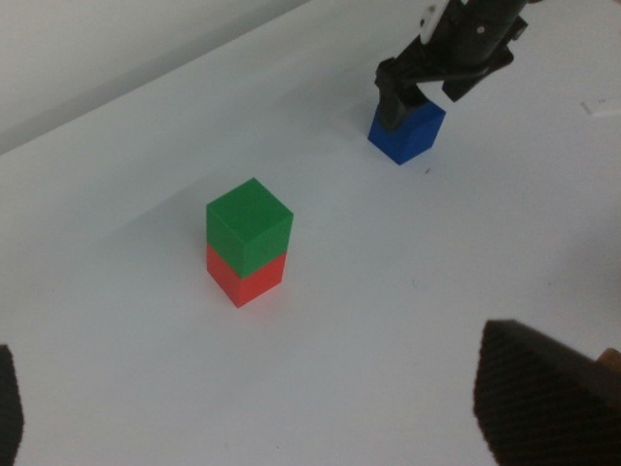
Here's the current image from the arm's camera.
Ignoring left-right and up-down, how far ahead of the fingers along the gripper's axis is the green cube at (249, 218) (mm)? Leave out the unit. 322
